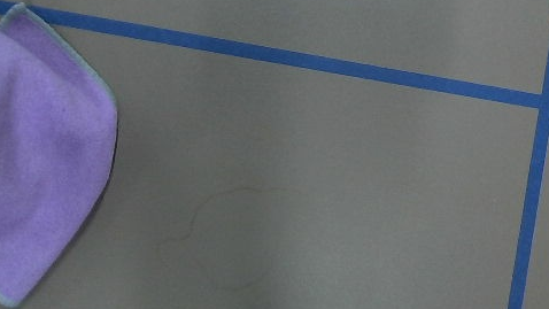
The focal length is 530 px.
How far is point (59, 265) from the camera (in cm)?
35.5
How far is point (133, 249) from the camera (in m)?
0.357
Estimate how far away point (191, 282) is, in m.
0.359
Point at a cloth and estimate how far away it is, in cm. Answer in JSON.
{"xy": [36, 108], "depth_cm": 31.6}
